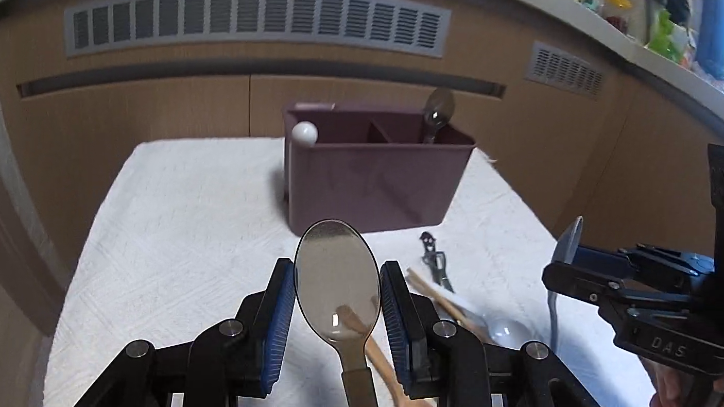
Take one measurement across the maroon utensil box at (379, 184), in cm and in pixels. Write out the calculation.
Physical size: about 13.2 cm
Edges: (379, 106), (380, 230)
Size in pixels = sqrt((380 - 379)^2 + (230 - 106)^2) = 124 px
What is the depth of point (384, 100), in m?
0.486
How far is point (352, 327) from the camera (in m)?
0.107
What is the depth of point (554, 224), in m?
0.806
